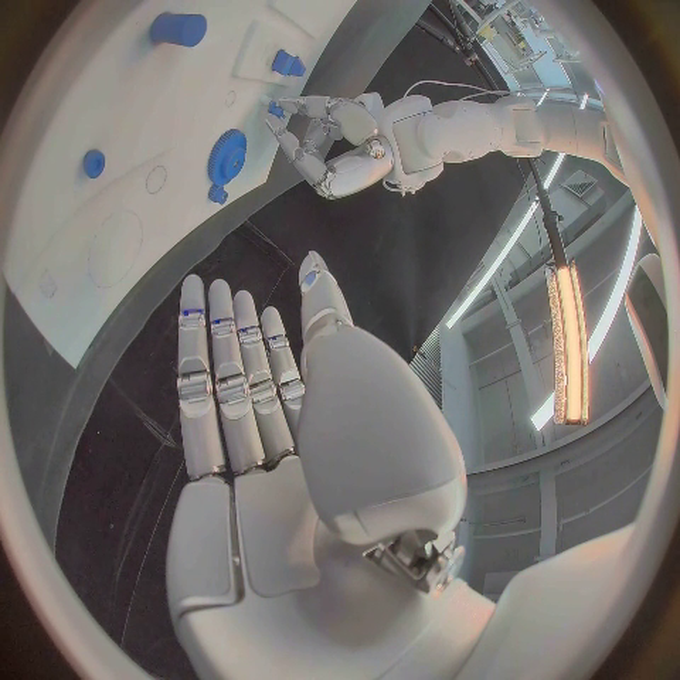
Question: Depth estimate for the knob at x=227, y=155, please. Answer in inches. Just the number.
Answer: 6.4

Question: Please report the distance between the lens and the surface at x=207, y=182. Answer in inches. Just the number.
Answer: 6.9

Question: How far does the surface at x=412, y=286 lie from the point of view of this shot, in inches? Just the number.
Answer: 38.5

